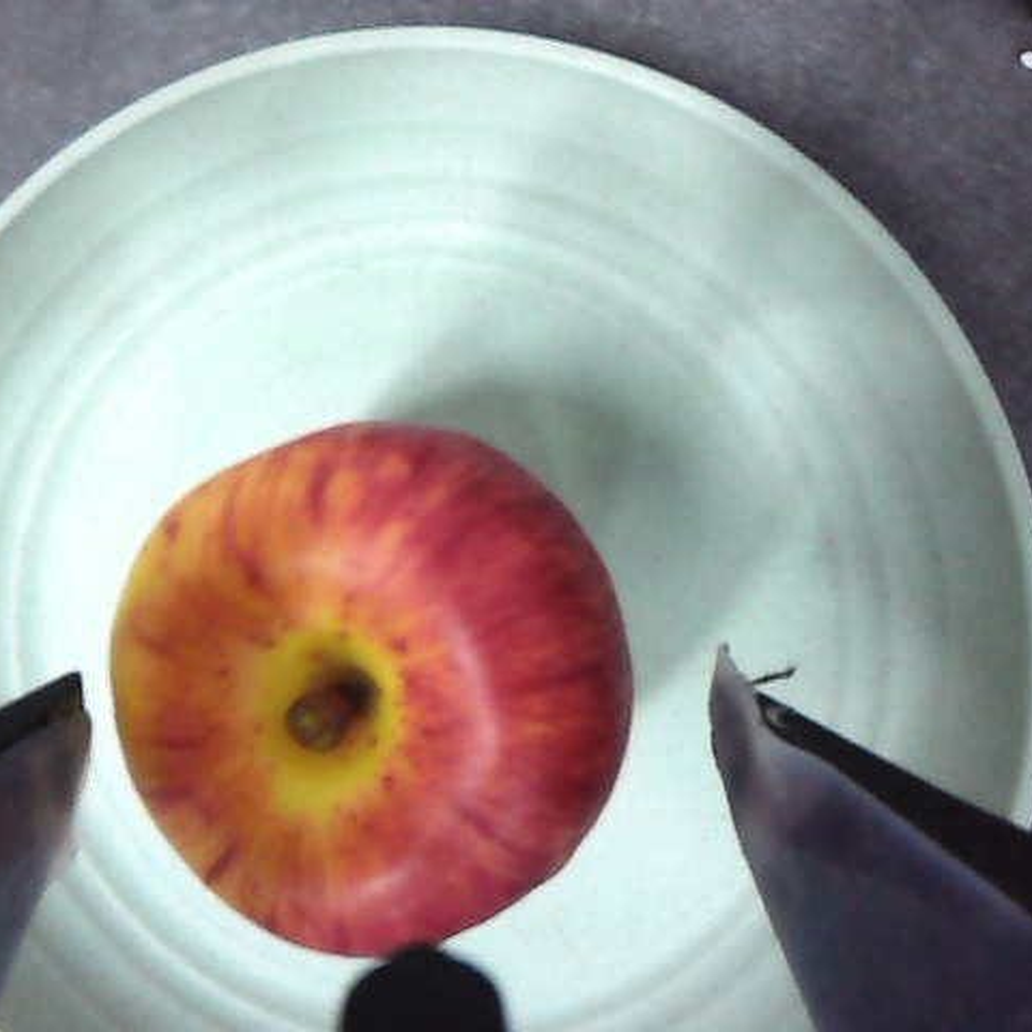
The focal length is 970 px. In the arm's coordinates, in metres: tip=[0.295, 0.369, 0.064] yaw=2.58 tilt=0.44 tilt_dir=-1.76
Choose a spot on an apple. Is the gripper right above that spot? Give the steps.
Apple: pixel (370, 689)
Where the gripper would land: (407, 700)
Gap right in the picture ≈ -0.004 m
Gap up in the picture ≈ 0.002 m
Picture right, in the arm's axes = (cos(yaw), sin(yaw)) = (cos(2.58), sin(2.58)) = (-0.846, 0.533)
Picture up, in the arm's axes = (-sin(yaw), cos(yaw)) = (-0.533, -0.846)
Move = gap right × picture right + gap up × picture up = -0.004 × (-0.846, 0.533) + 0.002 × (-0.533, -0.846) = (0.002, -0.004) m
New position = tip + move = (0.295, 0.369) + (0.002, -0.004) = (0.297, 0.365) m
Distance to move = √(0.002² + (-0.004)²) = 0.004 m
Lined up (within 0.02 m)? 0.004 < 0.02, so yes
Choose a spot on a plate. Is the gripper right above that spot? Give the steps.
Plate: pixel (734, 342)
Where the gripper would land: (407, 700)
Gap right in the picture ≈ 0.050 m
Gap up in the picture ≈ 0.059 m
Picture right, in the arm's axes = (cos(yaw), sin(yaw)) = (cos(2.58), sin(2.58)) = (-0.846, 0.533)
Picture up, in the arm's axes = (-sin(yaw), cos(yaw)) = (-0.533, -0.846)
Move = gap right × picture right + gap up × picture up = 0.050 × (-0.846, 0.533) + 0.059 × (-0.533, -0.846) = (-0.074, -0.023) m
New position = tip + move = (0.295, 0.369) + (-0.074, -0.023) = (0.221, 0.346) m
Distance to move = √((-0.074)² + (-0.023)²) = 0.077 m
Lined up (within 0.02 m)? 0.077 ≥ 0.02, so no
